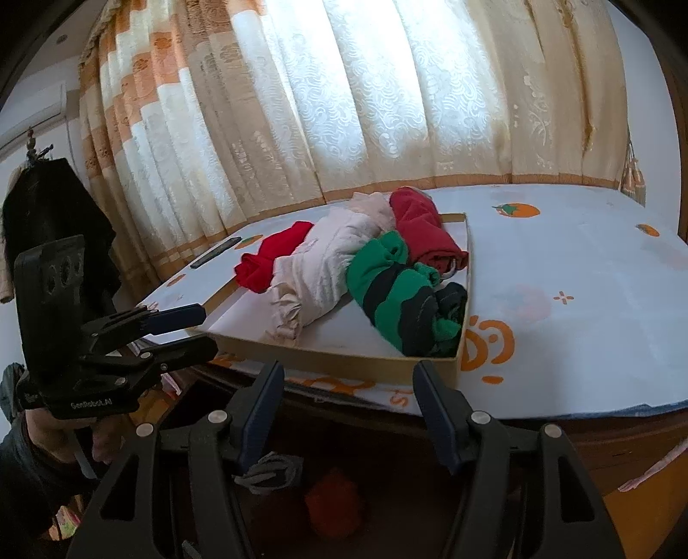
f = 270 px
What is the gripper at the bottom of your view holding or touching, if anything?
Its jaws are open and it isn't holding anything.
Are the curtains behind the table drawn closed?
Yes, they're closed.
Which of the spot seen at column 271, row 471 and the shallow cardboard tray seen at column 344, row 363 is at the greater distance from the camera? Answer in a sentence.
Of the spot seen at column 271, row 471 and the shallow cardboard tray seen at column 344, row 363, the one farther from the camera is the spot seen at column 271, row 471.
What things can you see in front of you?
I can see rolled-up clothes in a shallow box, a table with a patterned cover, a dark remote-like object, curtains, an air conditioner, dark hanging fabric, and a hand holding another gripper.
